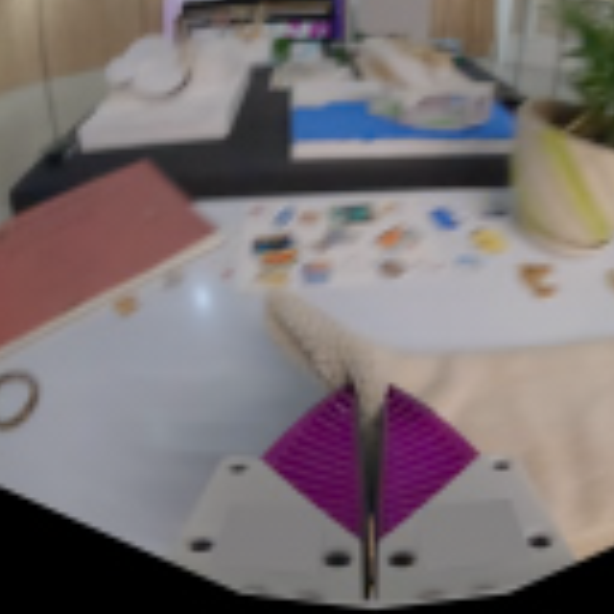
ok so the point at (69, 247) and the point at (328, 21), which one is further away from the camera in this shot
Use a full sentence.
Of the point at (69, 247) and the point at (328, 21), the one sitting further away is the point at (328, 21).
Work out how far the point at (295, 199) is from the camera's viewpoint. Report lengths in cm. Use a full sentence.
The range from the camera to the point at (295, 199) is 52.9 cm.
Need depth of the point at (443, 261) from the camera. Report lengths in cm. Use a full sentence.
The point at (443, 261) appears at a camera distance of 43.1 cm.
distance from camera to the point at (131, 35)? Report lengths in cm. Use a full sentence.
From the viewpoint of this photo, the point at (131, 35) is 421.2 cm away.
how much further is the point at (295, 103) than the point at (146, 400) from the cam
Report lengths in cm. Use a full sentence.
The offset in depth of the point at (295, 103) relative to the point at (146, 400) is 46.6 cm.
